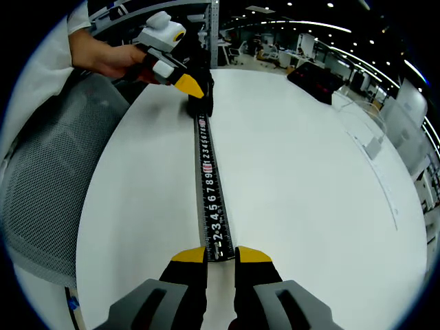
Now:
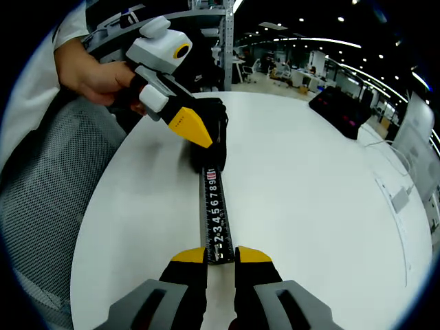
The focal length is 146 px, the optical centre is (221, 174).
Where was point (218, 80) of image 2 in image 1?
[205, 61]
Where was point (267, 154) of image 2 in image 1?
[246, 108]
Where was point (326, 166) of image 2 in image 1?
[297, 117]
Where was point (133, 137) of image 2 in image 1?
[137, 106]
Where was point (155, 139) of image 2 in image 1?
[157, 104]
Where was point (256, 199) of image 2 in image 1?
[238, 132]
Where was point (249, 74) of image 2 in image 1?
[236, 56]
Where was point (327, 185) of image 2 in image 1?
[297, 128]
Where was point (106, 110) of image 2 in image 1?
[113, 86]
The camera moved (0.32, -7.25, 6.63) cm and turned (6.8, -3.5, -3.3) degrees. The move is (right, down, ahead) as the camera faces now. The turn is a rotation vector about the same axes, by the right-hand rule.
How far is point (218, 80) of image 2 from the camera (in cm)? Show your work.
In image 1: (205, 61)
Lens distortion: too large to triangulate
Depth by eye ≈ 91.7 cm
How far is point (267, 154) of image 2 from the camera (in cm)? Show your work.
In image 1: (246, 108)
Lens distortion: too large to triangulate
Depth by eye ≈ 24.2 cm
